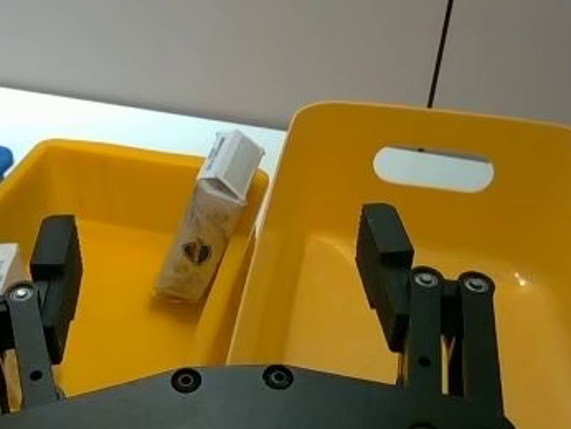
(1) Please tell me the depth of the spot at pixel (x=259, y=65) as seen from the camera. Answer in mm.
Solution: 599 millimetres
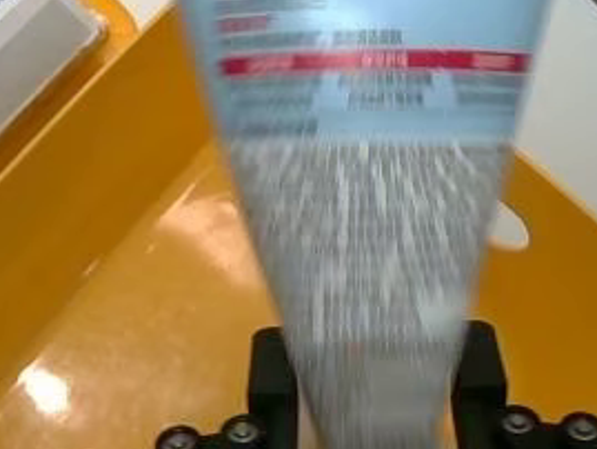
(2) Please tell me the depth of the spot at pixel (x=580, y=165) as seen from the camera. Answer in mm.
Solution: 372 millimetres
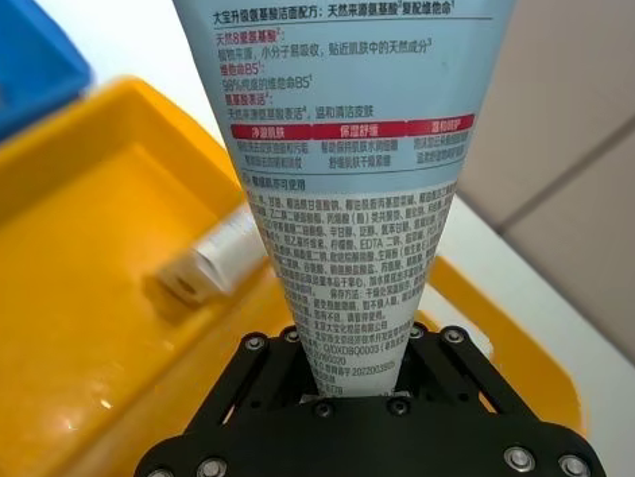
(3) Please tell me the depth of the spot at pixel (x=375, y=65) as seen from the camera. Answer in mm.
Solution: 91 millimetres
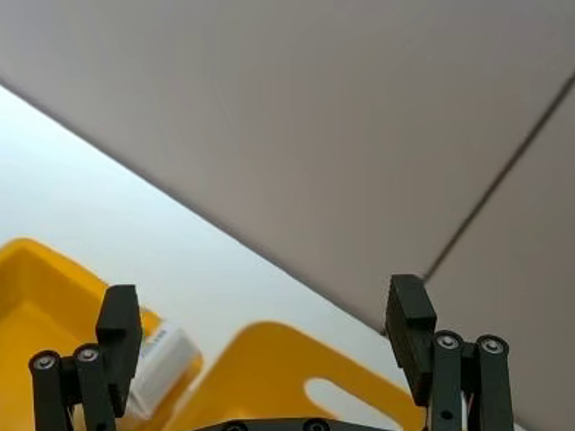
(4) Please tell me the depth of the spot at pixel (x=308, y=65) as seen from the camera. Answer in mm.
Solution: 436 millimetres
